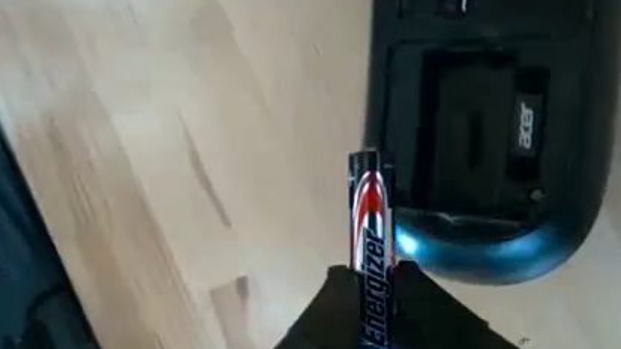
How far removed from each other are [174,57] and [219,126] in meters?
0.036

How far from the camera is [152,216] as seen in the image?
236 mm

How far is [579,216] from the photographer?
10.9cm

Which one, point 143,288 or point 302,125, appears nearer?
point 302,125

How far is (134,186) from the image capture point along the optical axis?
23.9 cm

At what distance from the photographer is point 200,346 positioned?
0.232m

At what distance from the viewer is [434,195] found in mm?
121

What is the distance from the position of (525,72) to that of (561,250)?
42 millimetres

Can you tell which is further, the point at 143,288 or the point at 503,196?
the point at 143,288

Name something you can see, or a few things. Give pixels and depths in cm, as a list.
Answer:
- battery [368, 241]: 9.8 cm

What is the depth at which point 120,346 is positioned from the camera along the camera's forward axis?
27.3 centimetres

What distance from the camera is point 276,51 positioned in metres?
0.178

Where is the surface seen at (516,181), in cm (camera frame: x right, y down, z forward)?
(4.8, 0.2, 11.2)

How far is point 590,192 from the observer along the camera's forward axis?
108 mm

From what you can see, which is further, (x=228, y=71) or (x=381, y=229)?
(x=228, y=71)

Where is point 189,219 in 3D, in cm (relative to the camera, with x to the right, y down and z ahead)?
(-5.4, 2.0, 22.0)

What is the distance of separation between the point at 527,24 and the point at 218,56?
4.74 inches
